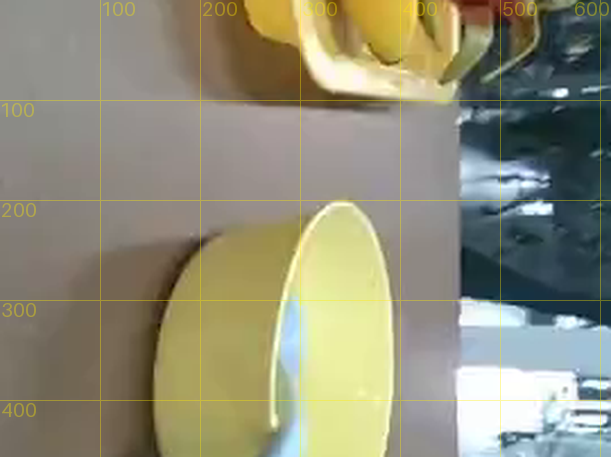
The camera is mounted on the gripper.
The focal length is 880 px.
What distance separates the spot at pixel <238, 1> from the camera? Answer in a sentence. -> I'd say 32.5 centimetres.
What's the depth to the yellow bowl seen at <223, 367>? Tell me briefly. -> 25.0 centimetres, roughly.
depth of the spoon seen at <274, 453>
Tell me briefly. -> Close to 22.1 centimetres.
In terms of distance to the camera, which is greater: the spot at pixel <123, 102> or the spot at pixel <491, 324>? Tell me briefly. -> Farther: the spot at pixel <491, 324>
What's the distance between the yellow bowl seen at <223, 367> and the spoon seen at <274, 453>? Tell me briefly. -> Estimated: 3.7 centimetres.
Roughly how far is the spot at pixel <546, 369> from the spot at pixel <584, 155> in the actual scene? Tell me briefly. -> Roughly 117.6 centimetres in a straight line.
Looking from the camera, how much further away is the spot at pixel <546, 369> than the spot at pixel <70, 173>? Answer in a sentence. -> Depth difference is 201.3 centimetres.
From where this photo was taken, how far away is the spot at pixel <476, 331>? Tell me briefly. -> 231.8 centimetres, roughly.
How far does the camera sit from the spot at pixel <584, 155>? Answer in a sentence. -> It's roughly 119.9 centimetres from the lens.
